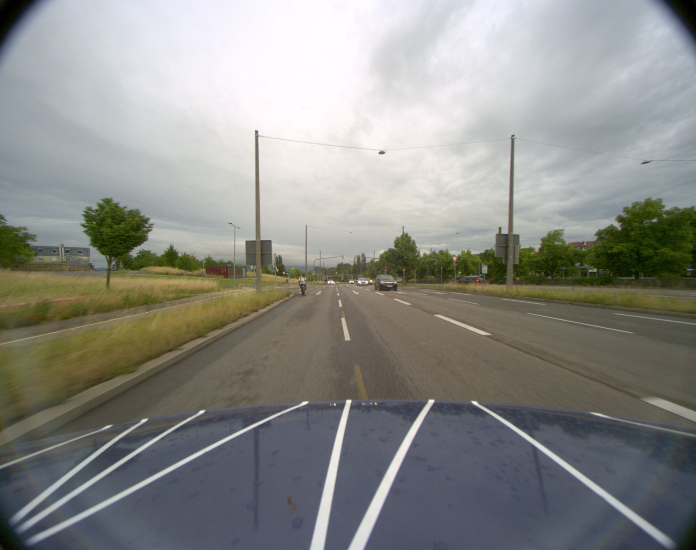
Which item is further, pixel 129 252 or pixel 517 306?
pixel 129 252

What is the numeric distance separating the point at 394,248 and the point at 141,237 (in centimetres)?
3686

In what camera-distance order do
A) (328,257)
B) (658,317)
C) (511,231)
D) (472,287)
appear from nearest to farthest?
(658,317) < (511,231) < (472,287) < (328,257)

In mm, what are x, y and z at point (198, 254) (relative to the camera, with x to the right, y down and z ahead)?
(-39385, -5903, 63862)

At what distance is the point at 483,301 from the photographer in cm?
1443

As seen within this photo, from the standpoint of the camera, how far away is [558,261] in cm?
3701

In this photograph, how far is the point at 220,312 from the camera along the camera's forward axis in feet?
27.0

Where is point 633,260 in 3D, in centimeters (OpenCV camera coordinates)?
(3127, -189, 2691)

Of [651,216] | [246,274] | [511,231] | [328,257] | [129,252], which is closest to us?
[129,252]

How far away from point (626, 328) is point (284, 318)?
36.7 ft

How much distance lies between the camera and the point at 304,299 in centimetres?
1676

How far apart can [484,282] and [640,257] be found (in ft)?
70.6

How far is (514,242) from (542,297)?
5.87 m

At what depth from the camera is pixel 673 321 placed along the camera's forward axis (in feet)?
28.8

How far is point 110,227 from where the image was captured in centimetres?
1466

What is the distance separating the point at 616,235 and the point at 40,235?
6071 cm

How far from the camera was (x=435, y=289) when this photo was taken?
2579cm

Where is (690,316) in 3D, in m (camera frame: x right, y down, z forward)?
(12.07, 1.36, 8.65)

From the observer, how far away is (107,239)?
565 inches

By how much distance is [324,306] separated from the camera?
41.7 feet

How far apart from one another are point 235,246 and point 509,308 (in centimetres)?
3202

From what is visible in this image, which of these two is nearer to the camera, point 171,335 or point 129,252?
point 171,335

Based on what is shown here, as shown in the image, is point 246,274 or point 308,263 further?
point 246,274
